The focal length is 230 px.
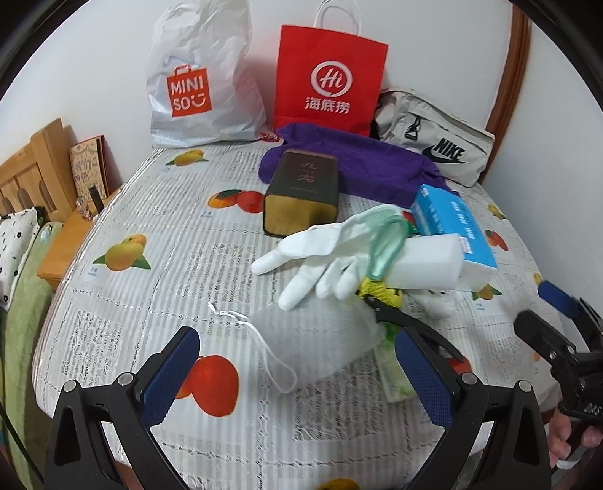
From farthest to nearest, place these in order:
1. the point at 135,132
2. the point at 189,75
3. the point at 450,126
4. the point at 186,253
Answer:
the point at 135,132 → the point at 450,126 → the point at 189,75 → the point at 186,253

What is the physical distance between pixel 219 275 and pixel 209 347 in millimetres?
78

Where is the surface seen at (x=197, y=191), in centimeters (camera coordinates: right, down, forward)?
(-15.8, -8.4, 32.5)

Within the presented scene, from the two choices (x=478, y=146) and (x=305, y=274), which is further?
(x=478, y=146)

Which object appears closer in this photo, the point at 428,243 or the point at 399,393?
the point at 399,393

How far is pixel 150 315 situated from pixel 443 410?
0.774 ft

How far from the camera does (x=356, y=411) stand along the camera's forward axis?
15.4cm

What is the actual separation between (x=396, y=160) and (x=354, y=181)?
0.708 ft

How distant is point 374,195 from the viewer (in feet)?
1.171

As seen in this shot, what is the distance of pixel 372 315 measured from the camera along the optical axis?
0.221 meters

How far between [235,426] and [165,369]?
115mm

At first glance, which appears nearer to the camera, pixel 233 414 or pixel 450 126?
pixel 233 414

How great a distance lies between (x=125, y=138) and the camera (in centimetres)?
51.0

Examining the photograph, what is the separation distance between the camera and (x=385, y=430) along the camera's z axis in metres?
0.141

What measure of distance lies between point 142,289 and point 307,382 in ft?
0.616

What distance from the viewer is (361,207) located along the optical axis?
0.345 m

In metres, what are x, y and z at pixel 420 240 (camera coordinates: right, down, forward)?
(0.117, -0.006, 0.210)

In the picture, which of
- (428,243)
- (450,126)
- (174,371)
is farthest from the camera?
(450,126)

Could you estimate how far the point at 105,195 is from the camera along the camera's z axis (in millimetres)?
561

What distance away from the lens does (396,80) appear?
48.8cm

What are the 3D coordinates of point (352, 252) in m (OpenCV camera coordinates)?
(0.045, 0.007, 0.205)

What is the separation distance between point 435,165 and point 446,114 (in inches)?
5.65

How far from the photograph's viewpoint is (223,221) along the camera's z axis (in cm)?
28.8
